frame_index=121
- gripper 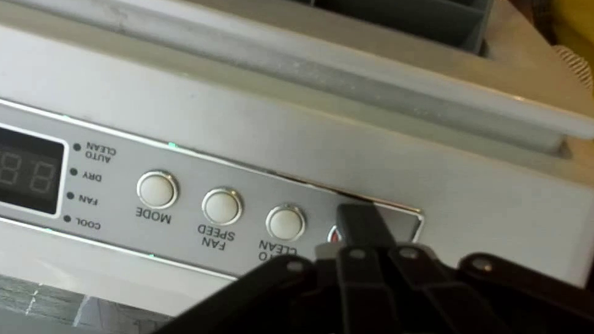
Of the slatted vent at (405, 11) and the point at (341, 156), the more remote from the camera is the slatted vent at (405, 11).
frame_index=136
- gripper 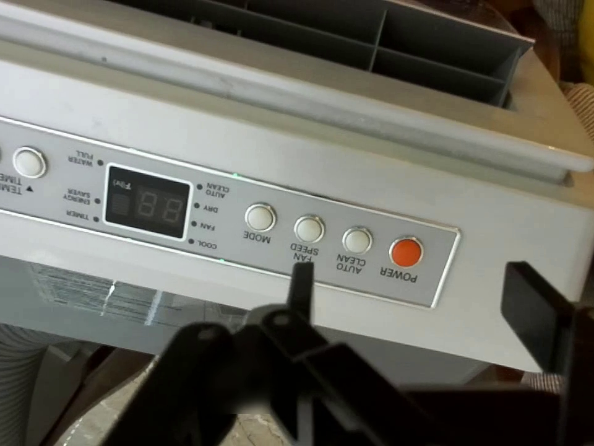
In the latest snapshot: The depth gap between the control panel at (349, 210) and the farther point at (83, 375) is 38.0 inches.
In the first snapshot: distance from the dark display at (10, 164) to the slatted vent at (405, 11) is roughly 7.1 inches
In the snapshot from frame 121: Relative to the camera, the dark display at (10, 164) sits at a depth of 6.6 inches.
